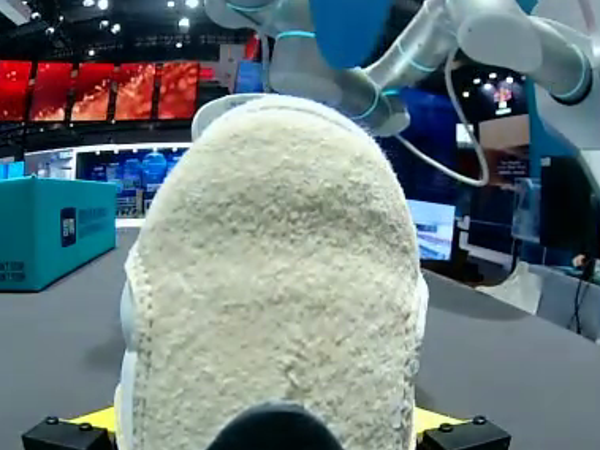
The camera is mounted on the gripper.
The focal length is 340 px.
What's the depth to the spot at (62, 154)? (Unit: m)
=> 4.4 m
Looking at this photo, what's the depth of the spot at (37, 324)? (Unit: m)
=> 0.2 m
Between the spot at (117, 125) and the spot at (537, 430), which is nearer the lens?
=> the spot at (537, 430)
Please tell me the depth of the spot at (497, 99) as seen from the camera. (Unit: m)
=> 4.3 m
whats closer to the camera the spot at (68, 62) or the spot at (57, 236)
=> the spot at (57, 236)
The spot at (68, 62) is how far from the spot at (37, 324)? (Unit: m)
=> 6.2 m
